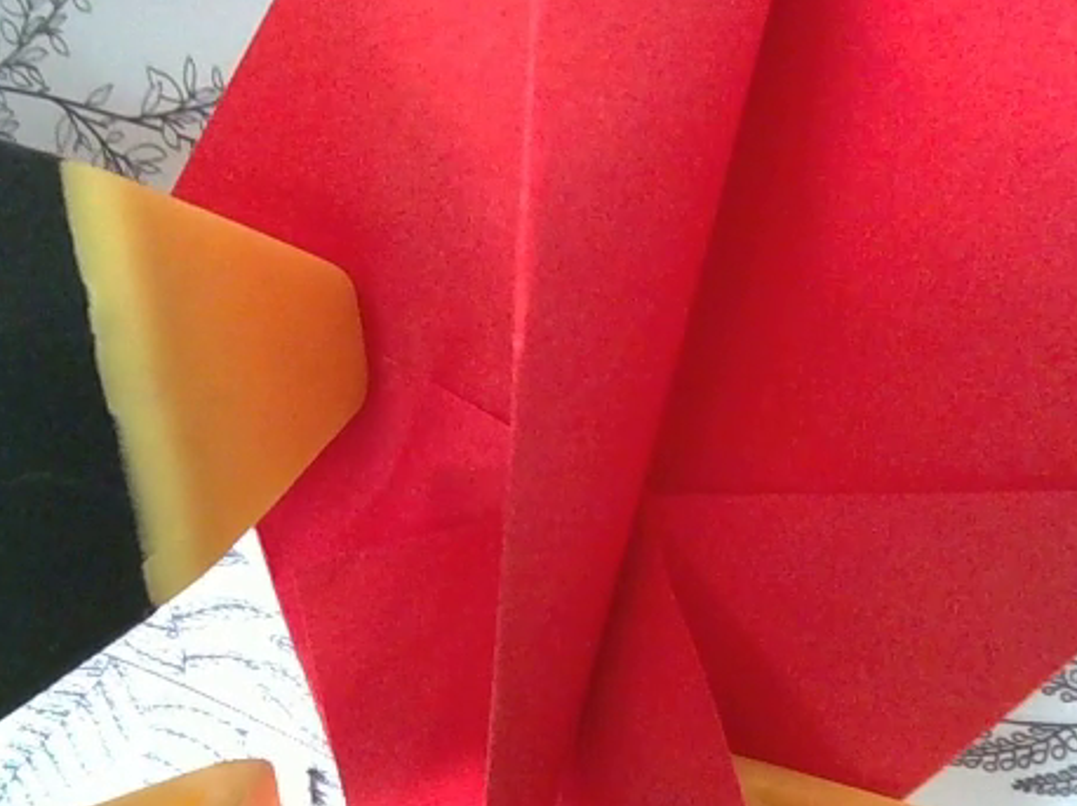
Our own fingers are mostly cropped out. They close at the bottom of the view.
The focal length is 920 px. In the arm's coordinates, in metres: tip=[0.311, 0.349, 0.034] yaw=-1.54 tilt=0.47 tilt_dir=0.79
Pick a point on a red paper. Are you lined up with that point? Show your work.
Red paper: at (784, 424)
Where the gripper would land: (489, 779)
Error right in the picture ≈ 0.028 m
Error up in the picture ≈ 0.038 m
Picture right, in the arm's axes = (cos(yaw), sin(yaw)) = (cos(-1.54), sin(-1.54)) = (0.031, -1.000)
Picture up, in the arm's axes = (-sin(yaw), cos(yaw)) = (1.000, 0.031)
Move = error right × picture right + error up × picture up = 0.028 × (0.031, -1.000) + 0.038 × (1.000, 0.031) = (0.039, -0.027) m
New position = tip + move = (0.311, 0.349) + (0.039, -0.027) = (0.350, 0.322) m
Length of the move = √(0.039² + (-0.027)²) = 0.047 m
Lined up (within 0.02 m)? 0.047 ≥ 0.02, so no
